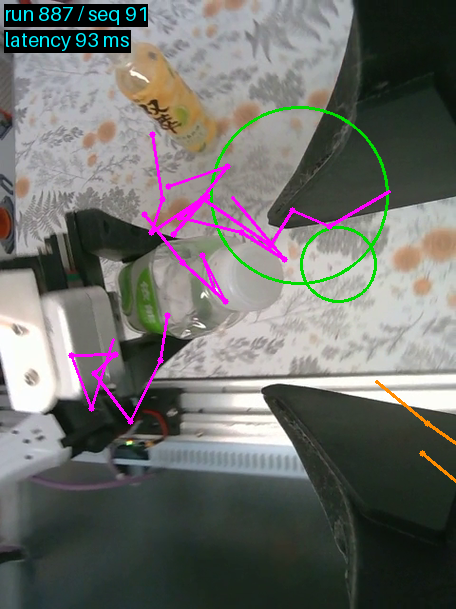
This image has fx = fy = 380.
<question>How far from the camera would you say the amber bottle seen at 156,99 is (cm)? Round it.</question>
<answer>around 43 cm</answer>
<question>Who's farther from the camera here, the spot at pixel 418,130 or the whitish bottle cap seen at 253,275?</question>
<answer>the whitish bottle cap seen at 253,275</answer>
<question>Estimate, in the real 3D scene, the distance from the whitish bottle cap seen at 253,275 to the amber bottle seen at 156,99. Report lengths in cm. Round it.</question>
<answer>around 36 cm</answer>
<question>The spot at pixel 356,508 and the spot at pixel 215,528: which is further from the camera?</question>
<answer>the spot at pixel 215,528</answer>
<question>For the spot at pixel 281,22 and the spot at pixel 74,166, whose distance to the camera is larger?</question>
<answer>the spot at pixel 74,166</answer>
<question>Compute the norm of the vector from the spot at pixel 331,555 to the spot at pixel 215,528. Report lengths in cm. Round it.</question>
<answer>around 16 cm</answer>
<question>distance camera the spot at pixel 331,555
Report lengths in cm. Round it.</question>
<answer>around 47 cm</answer>
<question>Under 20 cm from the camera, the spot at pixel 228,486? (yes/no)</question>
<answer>no</answer>
